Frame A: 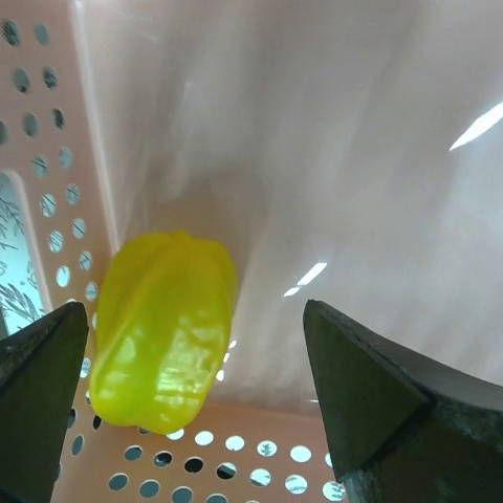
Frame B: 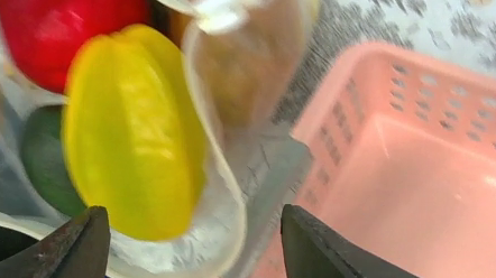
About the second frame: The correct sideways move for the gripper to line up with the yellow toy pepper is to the left.
